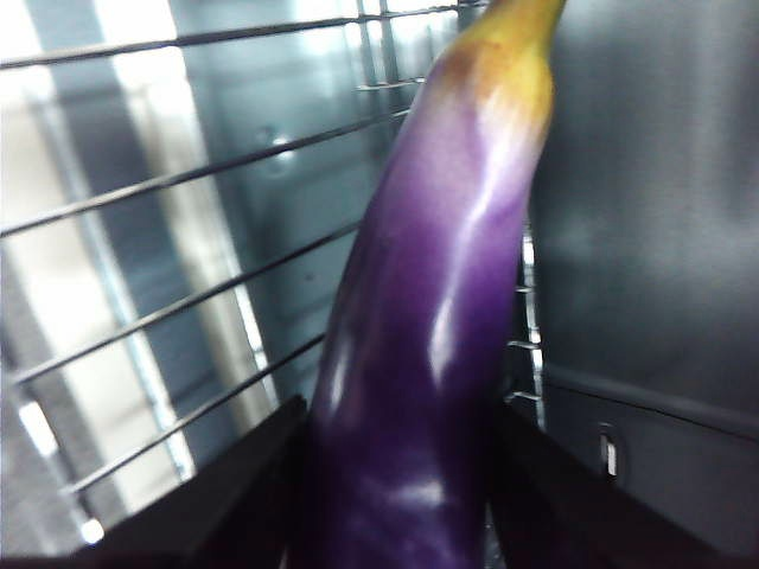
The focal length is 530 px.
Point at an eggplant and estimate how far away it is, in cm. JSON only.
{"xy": [412, 366], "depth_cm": 9.6}
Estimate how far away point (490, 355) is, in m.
0.102
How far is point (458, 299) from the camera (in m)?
0.098
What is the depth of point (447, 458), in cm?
9.5
